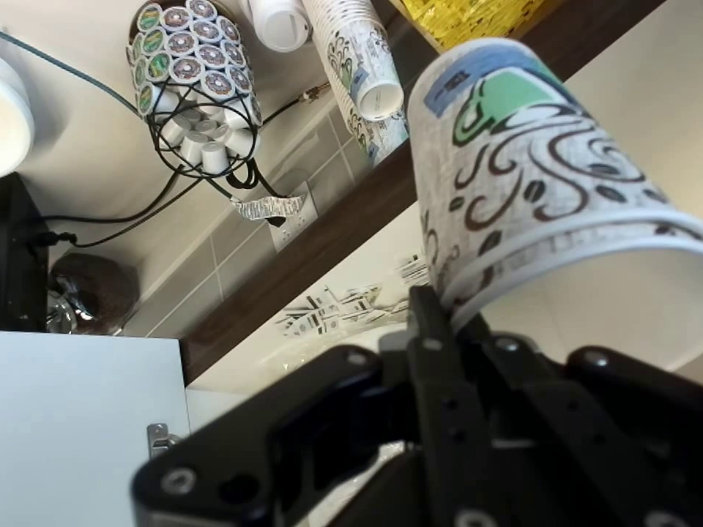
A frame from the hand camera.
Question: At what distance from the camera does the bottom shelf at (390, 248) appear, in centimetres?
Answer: 46.6

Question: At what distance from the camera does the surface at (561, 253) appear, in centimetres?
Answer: 12.7

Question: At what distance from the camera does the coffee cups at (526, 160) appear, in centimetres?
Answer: 14.9

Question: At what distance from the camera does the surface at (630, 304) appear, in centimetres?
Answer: 17.8

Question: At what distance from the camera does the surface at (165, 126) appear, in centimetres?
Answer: 84.7

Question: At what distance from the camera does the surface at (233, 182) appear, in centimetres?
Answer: 95.7

